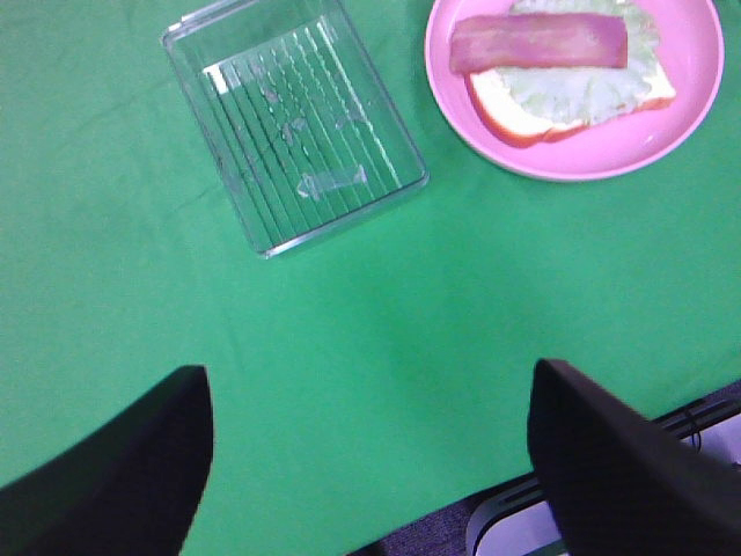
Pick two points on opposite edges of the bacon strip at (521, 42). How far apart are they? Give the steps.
Actual size ~ 12.5 cm
Opposite edges: (451, 45), (627, 38)
Apparent size = sqrt((627 - 451)**2 + (45 - 38)**2) = 176 px
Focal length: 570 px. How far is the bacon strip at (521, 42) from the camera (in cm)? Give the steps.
Distance from the camera = focal length * actual size / apparent size = 570 * 12.5 / 176 = 40.5 cm
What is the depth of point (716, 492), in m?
0.071
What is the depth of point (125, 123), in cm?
46.9
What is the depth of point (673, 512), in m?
0.070
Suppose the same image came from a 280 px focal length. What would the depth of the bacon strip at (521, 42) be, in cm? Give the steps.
Distance from the camera = focal length * actual size / apparent size = 280 * 12.5 / 176 = 19.9 cm
